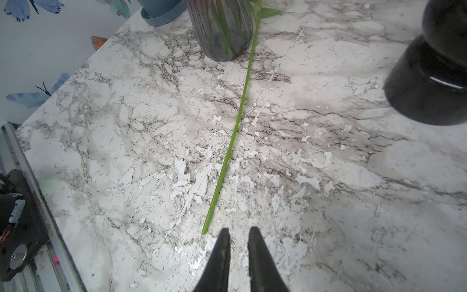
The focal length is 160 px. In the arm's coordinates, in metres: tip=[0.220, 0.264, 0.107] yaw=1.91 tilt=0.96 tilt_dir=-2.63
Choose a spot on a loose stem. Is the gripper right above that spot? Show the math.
Loose stem: at (237, 123)
Spot straight below the gripper: (257, 237)
Offset right in the image: about -0.018 m
Offset up in the image: about 0.133 m
Image right, in the arm's axes = (cos(yaw), sin(yaw)) = (cos(1.91), sin(1.91)) = (-0.333, 0.943)
Image up, in the arm's axes = (-sin(yaw), cos(yaw)) = (-0.943, -0.333)
Move = offset right * image right + offset up * image up = -0.018 * (-0.333, 0.943) + 0.133 * (-0.943, -0.333) = (-0.119, -0.061) m
Target = tip + move = (0.220, 0.264) + (-0.119, -0.061) = (0.101, 0.203) m
Length of the move = sqrt((-0.119)^2 + (-0.061)^2) = 0.134 m
Lined up (within 0.02 m)? 0.134 >= 0.02, so no
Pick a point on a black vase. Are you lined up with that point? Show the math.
Black vase: at (426, 83)
Spot straight below the gripper: (257, 237)
Offset right in the image: about 0.177 m
Offset up in the image: about 0.122 m
Image right, in the arm's axes = (cos(yaw), sin(yaw)) = (cos(1.91), sin(1.91)) = (-0.333, 0.943)
Image up, in the arm's axes = (-sin(yaw), cos(yaw)) = (-0.943, -0.333)
Move = offset right * image right + offset up * image up = 0.177 * (-0.333, 0.943) + 0.122 * (-0.943, -0.333) = (-0.174, 0.126) m
Target = tip + move = (0.220, 0.264) + (-0.174, 0.126) = (0.046, 0.390) m
Length of the move = sqrt((-0.174)^2 + 0.126^2) = 0.215 m
Lined up (within 0.02 m)? 0.215 >= 0.02, so no
